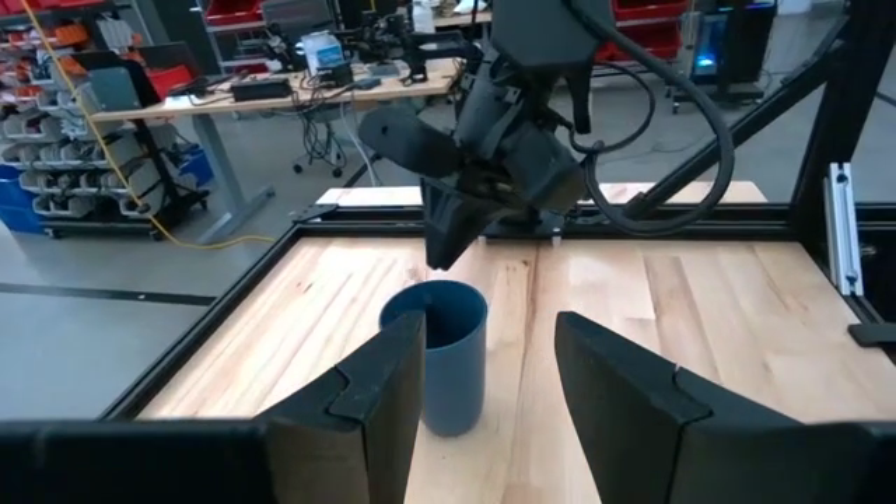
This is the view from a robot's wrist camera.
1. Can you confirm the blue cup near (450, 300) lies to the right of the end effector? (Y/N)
N.
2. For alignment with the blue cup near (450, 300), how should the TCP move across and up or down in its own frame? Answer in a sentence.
The sideways and vertical offset from the gripper's axis to the blue cup near (450, 300) is 1.3 centimetres to the left and 11.8 centimetres down.
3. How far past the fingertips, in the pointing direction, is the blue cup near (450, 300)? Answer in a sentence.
The approach depth from the fingertips to the blue cup near (450, 300) is about 26.7 centimetres.
